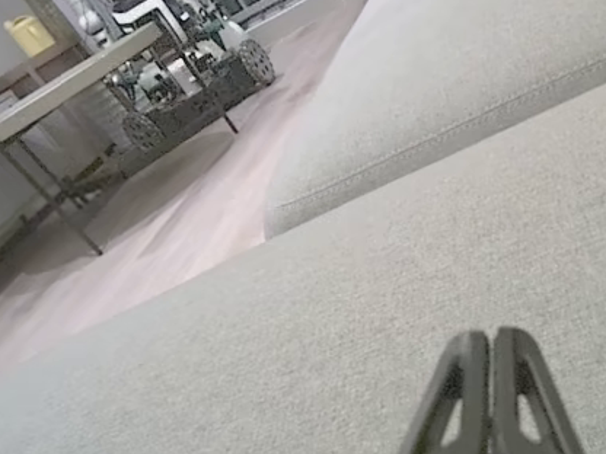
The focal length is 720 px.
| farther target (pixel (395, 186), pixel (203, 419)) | pixel (395, 186) |
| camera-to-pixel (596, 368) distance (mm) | 231 |
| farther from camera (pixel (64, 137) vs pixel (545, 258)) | pixel (64, 137) |
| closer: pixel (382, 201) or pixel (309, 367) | pixel (309, 367) |
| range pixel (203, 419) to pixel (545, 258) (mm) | 182 |
